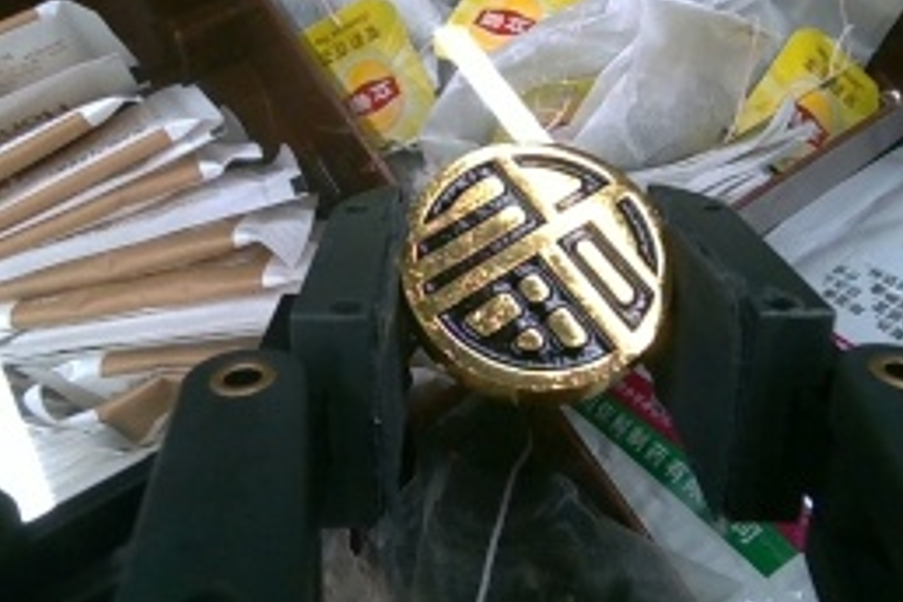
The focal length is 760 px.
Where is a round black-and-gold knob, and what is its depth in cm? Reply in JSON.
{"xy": [537, 260], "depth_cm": 8.3}
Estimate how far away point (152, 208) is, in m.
0.147
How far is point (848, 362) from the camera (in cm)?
6.7
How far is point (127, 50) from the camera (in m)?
0.174
